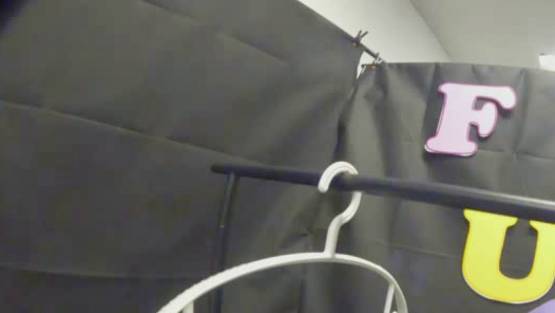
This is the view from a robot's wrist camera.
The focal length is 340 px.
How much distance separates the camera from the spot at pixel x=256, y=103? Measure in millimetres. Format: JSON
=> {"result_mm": 1155}
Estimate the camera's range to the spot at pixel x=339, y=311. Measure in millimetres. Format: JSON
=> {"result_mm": 915}
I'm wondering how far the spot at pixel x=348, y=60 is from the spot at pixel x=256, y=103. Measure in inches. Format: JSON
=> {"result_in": 21}
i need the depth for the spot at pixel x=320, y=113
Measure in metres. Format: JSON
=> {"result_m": 1.29}
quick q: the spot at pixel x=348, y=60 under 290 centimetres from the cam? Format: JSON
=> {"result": true}
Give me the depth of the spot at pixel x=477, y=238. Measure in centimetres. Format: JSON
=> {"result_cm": 81}
